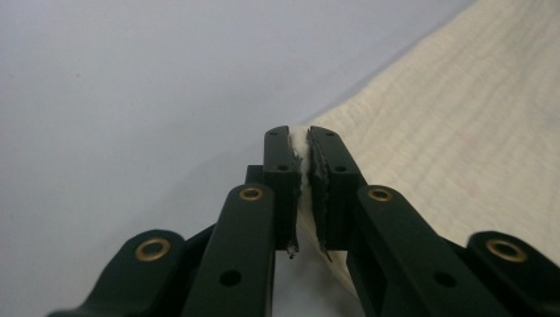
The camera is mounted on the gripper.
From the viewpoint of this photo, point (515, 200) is 13 centimeters away.
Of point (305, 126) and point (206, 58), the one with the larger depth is point (206, 58).
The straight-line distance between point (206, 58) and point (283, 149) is 10 centimeters.
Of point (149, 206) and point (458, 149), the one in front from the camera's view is point (149, 206).
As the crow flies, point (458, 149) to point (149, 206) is 15 centimeters.
